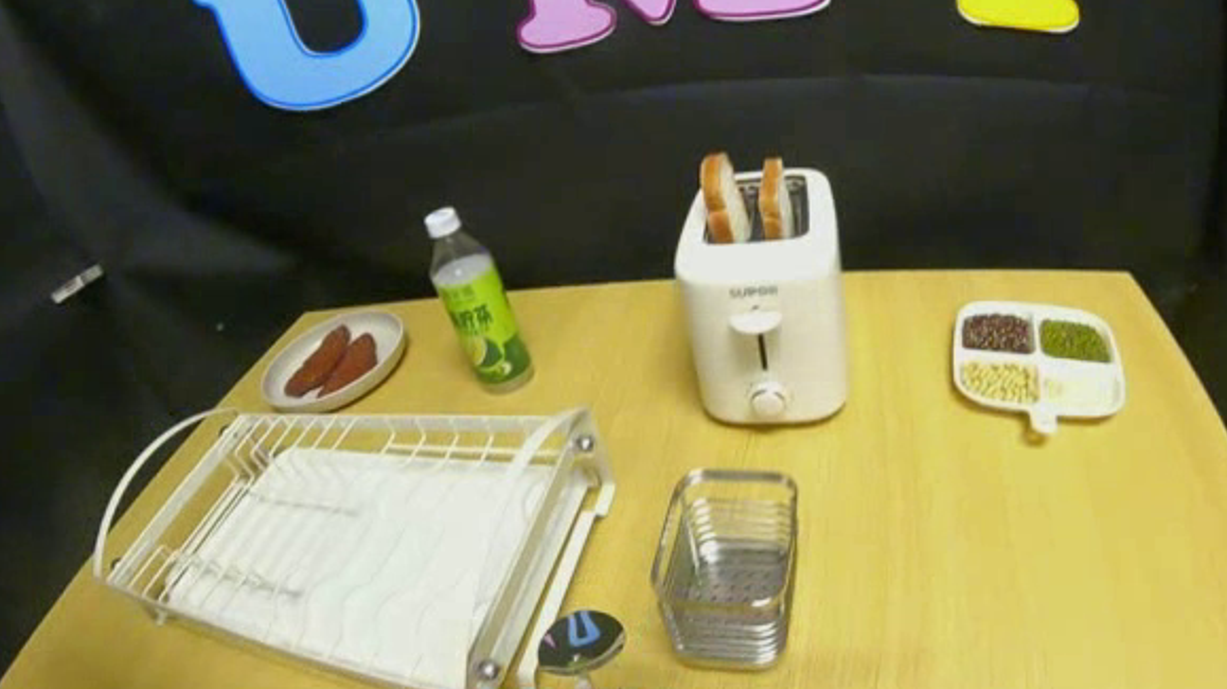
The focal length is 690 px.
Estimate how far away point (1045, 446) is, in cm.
44.3
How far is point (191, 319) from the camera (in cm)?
110.2
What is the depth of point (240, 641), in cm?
50.1
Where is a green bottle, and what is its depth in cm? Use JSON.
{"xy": [465, 274], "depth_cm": 60.8}
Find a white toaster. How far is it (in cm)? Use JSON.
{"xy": [768, 316], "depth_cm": 46.2}
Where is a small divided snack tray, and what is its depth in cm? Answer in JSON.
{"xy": [1030, 348], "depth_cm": 50.7}
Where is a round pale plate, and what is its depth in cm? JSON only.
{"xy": [371, 321], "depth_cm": 88.2}
